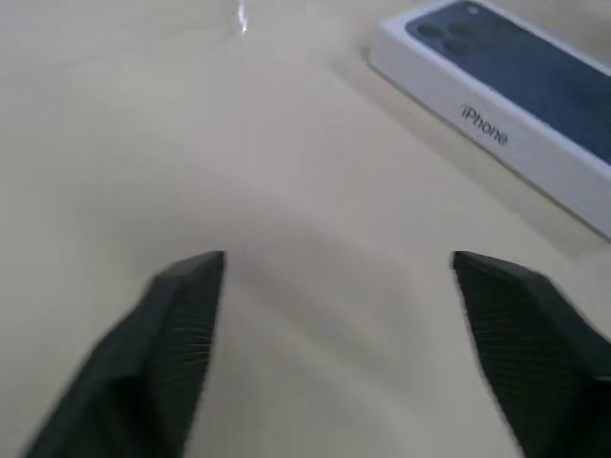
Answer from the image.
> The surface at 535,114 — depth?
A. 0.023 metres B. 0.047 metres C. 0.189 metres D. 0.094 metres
C
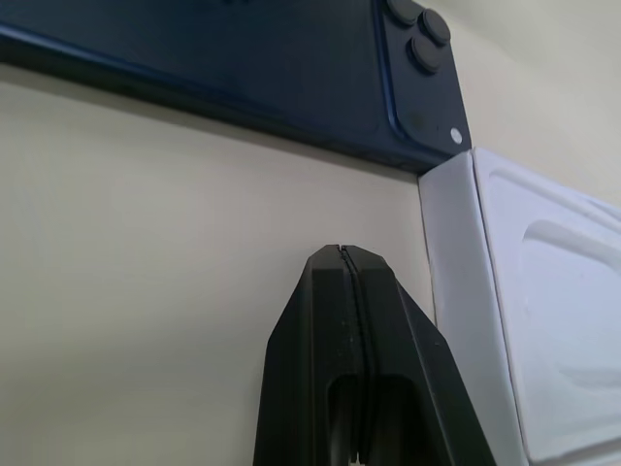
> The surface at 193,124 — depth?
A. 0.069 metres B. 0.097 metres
B
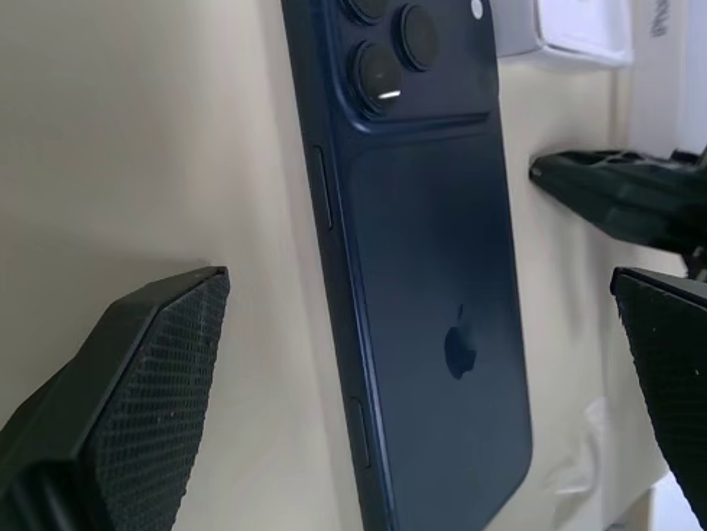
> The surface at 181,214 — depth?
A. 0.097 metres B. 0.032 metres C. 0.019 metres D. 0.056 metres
A
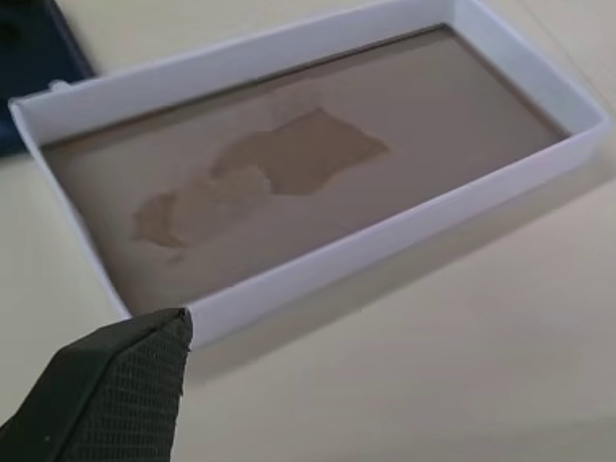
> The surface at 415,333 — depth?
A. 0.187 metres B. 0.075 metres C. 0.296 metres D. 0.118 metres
A
